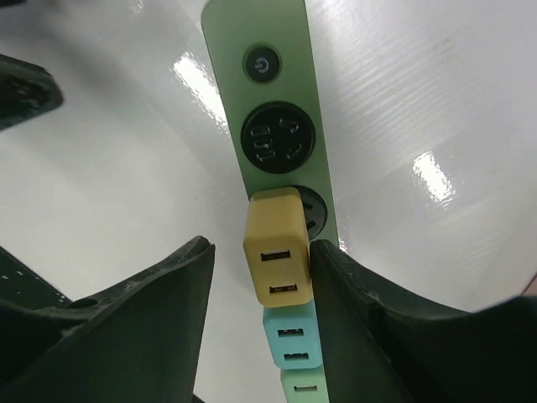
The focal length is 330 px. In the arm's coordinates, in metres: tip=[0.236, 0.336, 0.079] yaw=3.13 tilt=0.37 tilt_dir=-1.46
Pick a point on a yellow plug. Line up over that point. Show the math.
Yellow plug: at (277, 239)
Going straight down, the gripper lands at: (260, 240)
Gap right in the image ≈ 0.007 m
Gap up in the image ≈ 0.009 m
Image right, in the arm's axes = (cos(yaw), sin(yaw)) = (cos(3.13), sin(3.13)) = (-1.000, 0.012)
Image up, in the arm's axes = (-sin(yaw), cos(yaw)) = (-0.012, -1.000)
Move = gap right × image right + gap up × image up = 0.007 × (-1.000, 0.012) + 0.009 × (-0.012, -1.000) = (-0.007, -0.009) m
Goal = tip + move = (0.236, 0.336) + (-0.007, -0.009) = (0.229, 0.327) m
Length of the move = √((-0.007)² + (-0.009)²) = 0.011 m
Already lined up (within 0.02 m)? 0.011 < 0.02, so yes
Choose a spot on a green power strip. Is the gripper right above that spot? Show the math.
Green power strip: at (225, 34)
Going straight down, the gripper lands at: (260, 240)
Gap right in the image ≈ -0.018 m
Gap up in the image ≈ 0.083 m
Image right, in the arm's axes = (cos(yaw), sin(yaw)) = (cos(3.13), sin(3.13)) = (-1.000, 0.012)
Image up, in the arm's axes = (-sin(yaw), cos(yaw)) = (-0.012, -1.000)
Move = gap right × image right + gap up × image up = -0.018 × (-1.000, 0.012) + 0.083 × (-0.012, -1.000) = (0.017, -0.083) m
Goal = tip + move = (0.236, 0.336) + (0.017, -0.083) = (0.253, 0.253) m
Length of the move = √(0.017² + (-0.083)²) = 0.085 m
Lined up (within 0.02 m)? 0.085 ≥ 0.02, so no
